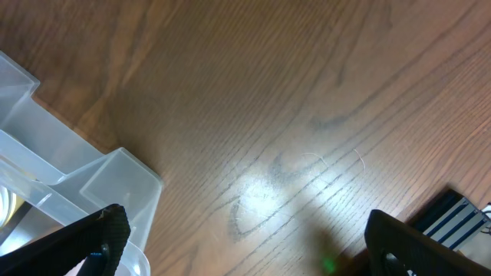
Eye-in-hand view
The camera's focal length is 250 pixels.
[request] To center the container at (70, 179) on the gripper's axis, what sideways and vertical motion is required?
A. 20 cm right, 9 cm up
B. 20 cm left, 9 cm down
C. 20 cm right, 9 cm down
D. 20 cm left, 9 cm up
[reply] B.
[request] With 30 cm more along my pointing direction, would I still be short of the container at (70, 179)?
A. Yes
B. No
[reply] B.
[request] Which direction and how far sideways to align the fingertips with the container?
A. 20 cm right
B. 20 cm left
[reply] B.
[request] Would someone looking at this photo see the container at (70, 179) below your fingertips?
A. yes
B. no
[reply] B.
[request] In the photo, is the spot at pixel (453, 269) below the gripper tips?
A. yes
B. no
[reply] A.
